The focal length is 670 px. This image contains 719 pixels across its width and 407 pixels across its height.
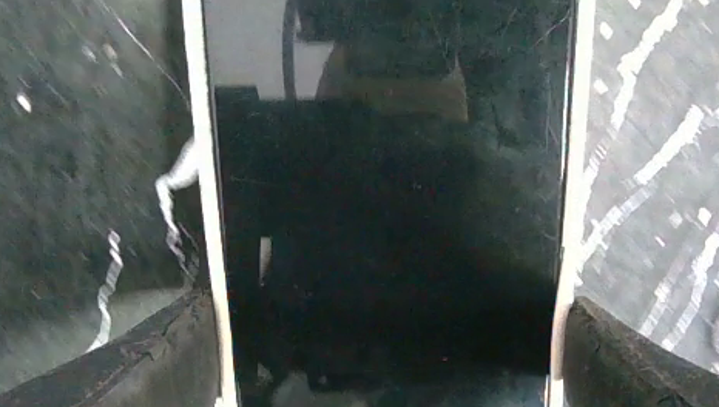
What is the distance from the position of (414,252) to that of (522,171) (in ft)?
0.088

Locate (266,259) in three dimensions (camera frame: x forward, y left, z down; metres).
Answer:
(0.135, 0.018, 0.011)

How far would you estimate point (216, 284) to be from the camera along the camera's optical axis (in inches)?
5.38

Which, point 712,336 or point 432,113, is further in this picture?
point 712,336

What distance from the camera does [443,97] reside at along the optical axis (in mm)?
128

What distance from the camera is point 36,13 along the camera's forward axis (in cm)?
12.8

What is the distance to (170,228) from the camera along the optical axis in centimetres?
15.4

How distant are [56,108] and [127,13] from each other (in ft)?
0.078

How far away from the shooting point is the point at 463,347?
0.455ft

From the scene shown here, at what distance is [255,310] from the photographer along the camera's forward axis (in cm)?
13.7

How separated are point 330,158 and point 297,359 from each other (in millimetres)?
43

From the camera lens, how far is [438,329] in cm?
13.8

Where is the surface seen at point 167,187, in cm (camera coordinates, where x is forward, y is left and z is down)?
(15.0, 4.2, -0.3)

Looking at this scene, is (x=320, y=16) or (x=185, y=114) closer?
(x=320, y=16)

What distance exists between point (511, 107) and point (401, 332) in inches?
2.00

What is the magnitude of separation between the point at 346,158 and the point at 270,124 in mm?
16

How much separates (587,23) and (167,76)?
85 millimetres

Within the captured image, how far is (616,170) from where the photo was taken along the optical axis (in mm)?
191

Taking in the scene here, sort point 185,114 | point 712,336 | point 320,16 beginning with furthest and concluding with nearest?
point 712,336
point 185,114
point 320,16

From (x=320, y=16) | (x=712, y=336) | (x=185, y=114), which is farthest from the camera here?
(x=712, y=336)

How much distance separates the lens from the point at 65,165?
141 mm

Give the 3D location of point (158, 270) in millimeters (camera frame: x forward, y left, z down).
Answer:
(157, 46, 16)
